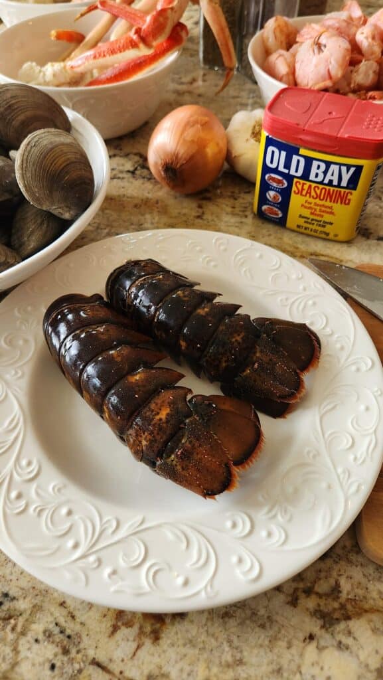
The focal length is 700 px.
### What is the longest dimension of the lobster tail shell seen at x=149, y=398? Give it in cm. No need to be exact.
16 cm

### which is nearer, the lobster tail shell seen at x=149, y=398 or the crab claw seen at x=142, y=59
The lobster tail shell

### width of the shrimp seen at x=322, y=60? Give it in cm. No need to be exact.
6 cm

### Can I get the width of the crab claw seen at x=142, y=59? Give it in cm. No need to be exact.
4 cm

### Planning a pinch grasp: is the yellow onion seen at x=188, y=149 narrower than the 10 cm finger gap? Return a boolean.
True

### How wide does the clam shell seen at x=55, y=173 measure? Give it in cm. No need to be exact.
7 cm

